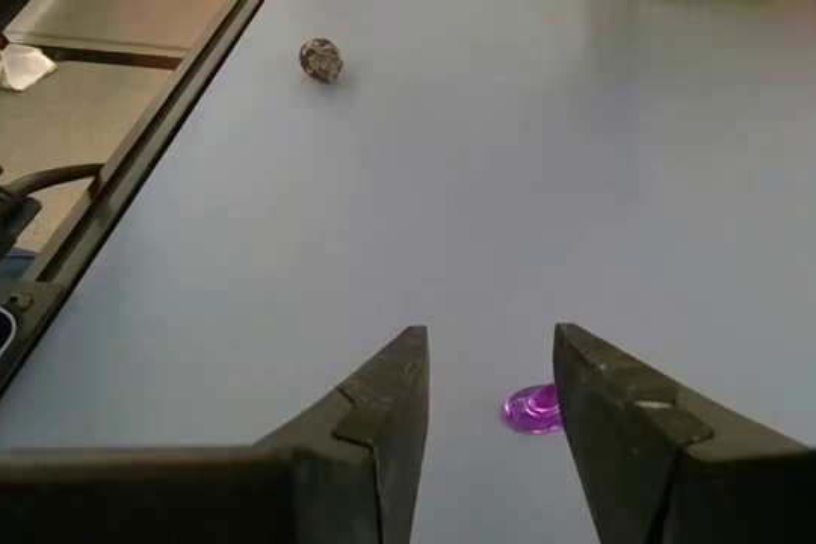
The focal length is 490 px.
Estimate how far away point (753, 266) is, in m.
0.183
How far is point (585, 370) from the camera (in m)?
0.086
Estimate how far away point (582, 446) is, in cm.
9.0
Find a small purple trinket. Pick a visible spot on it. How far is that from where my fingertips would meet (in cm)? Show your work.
Where the fingertips would meet: pixel (491, 352), depth ≈ 10.9 cm
Small purple trinket: pixel (535, 408), depth ≈ 14.8 cm
Ahead = object depth - fingertip depth = 14.8 - 10.9 = 3.9 cm
Right of the fingertips ≈ 1.7 cm
Down from the fingertips ≈ 2.4 cm
Distance = √(ahead² + right² + down²) = √(3.9² + 1.7² + 2.4²) = 4.9 cm
